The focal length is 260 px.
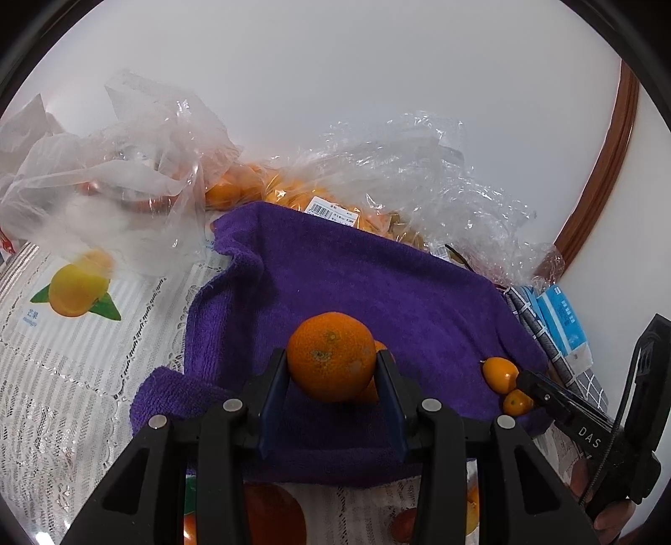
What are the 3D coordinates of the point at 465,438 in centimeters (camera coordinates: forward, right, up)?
(6.2, 4.2, -4.6)

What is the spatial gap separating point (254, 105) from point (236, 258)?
278 mm

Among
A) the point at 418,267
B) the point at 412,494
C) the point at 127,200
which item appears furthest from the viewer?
the point at 418,267

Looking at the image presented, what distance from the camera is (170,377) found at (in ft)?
0.252

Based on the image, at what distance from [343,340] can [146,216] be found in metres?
0.221

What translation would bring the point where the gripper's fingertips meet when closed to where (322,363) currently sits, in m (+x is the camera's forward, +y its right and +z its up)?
(-0.028, -0.003, 0.005)

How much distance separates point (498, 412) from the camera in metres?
0.183

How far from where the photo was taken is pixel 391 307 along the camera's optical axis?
0.778 feet

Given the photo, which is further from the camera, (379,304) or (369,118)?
(369,118)

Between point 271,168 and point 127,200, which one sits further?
point 271,168

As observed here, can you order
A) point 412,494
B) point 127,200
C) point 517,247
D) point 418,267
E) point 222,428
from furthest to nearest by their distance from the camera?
1. point 517,247
2. point 418,267
3. point 127,200
4. point 412,494
5. point 222,428

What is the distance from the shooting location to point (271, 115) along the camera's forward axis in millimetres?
284

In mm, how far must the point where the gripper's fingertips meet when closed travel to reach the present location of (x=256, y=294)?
75

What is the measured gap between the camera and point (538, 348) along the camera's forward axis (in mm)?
228

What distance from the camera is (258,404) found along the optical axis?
78 millimetres

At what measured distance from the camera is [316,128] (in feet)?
1.000

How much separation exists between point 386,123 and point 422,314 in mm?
273

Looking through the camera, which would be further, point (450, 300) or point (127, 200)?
point (450, 300)

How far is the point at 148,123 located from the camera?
0.106m

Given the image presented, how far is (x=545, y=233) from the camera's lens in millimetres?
475

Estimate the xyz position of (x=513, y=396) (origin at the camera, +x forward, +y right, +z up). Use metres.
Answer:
(0.177, 0.166, -0.096)

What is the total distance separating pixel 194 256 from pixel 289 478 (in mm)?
178

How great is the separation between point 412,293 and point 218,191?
0.236 m

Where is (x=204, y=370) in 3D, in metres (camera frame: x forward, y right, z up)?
(0.095, -0.053, -0.033)

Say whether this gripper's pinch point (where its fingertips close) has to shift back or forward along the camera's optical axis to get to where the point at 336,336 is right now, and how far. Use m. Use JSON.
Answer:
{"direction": "back", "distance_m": 0.023}

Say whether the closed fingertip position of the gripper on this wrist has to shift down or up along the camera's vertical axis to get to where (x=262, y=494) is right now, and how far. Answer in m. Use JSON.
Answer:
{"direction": "down", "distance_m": 0.064}

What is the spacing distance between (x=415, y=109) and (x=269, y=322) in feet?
1.180
